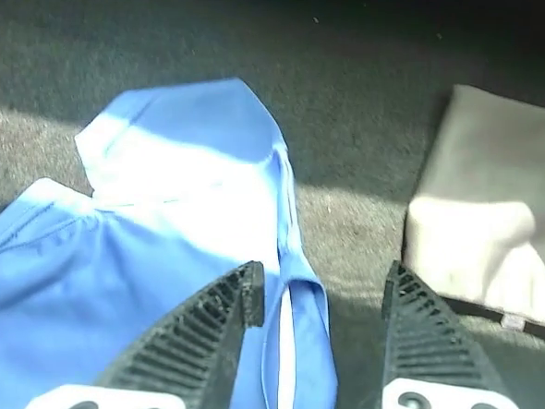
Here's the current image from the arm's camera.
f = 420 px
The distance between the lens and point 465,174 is 0.29 metres.
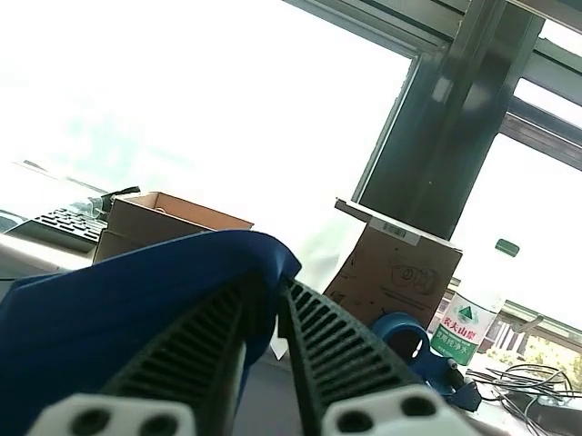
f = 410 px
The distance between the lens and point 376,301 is 0.64 metres.
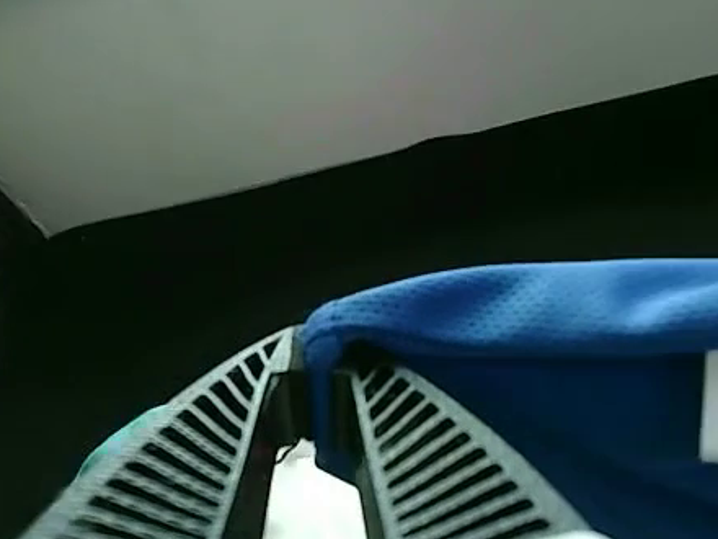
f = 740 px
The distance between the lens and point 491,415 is 0.14 metres.
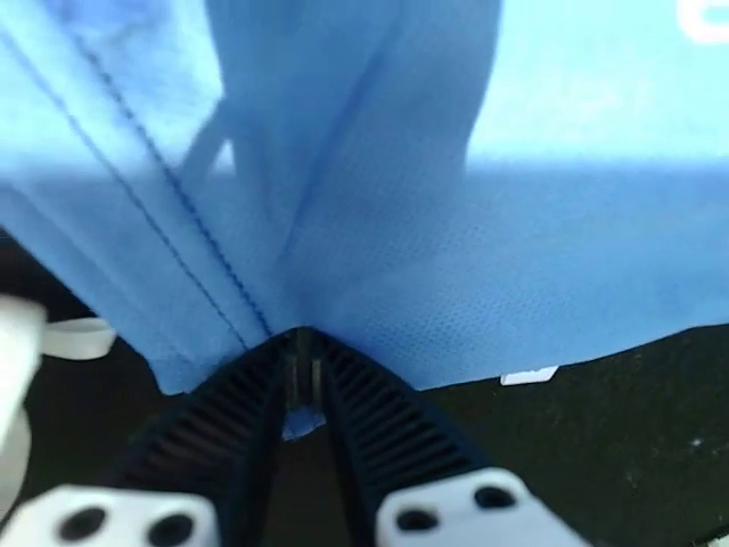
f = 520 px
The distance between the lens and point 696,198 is 0.12 metres.
